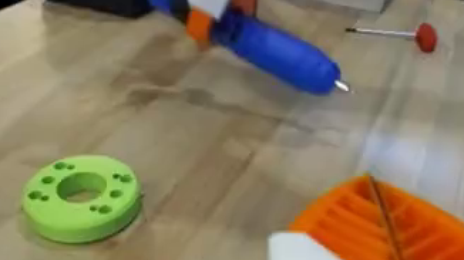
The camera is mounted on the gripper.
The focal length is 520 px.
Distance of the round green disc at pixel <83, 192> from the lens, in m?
0.425
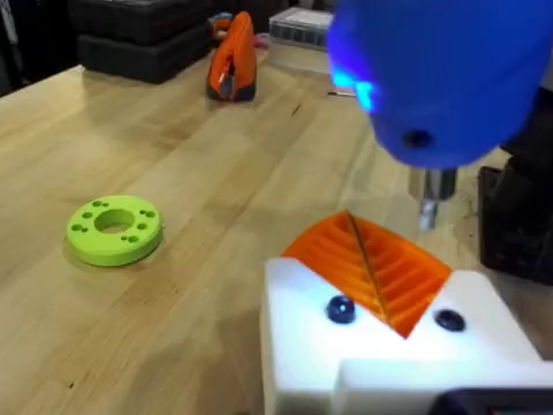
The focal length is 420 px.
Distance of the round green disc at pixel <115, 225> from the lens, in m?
0.425
